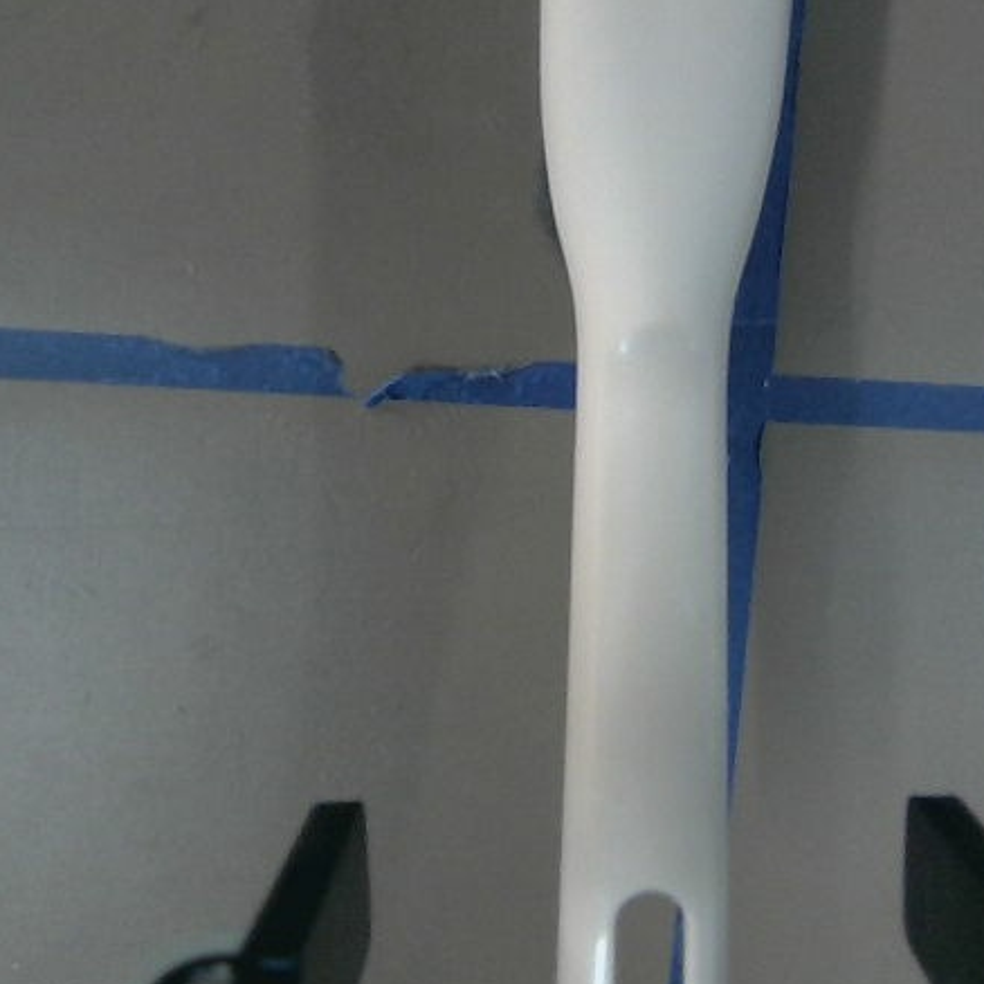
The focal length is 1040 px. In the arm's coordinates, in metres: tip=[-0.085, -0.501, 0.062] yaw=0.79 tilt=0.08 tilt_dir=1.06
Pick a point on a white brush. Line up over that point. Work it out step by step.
White brush: at (663, 10)
Spot straight below the gripper: (632, 837)
Error right in the image ≈ 0.006 m
Error up in the image ≈ 0.124 m
Image right, in the arm's axes = (cos(yaw), sin(yaw)) = (cos(0.79), sin(0.79)) = (0.704, 0.710)
Image up, in the arm's axes = (-sin(yaw), cos(yaw)) = (-0.710, 0.704)
Move = error right × image right + error up × image up = 0.006 × (0.704, 0.710) + 0.124 × (-0.710, 0.704) = (-0.084, 0.092) m
New position = tip + move = (-0.085, -0.501) + (-0.084, 0.092) = (-0.169, -0.409) m
Distance to move = √((-0.084)² + 0.092²) = 0.125 m
Lined up already (within 0.02 m)? 0.125 ≥ 0.02, so no
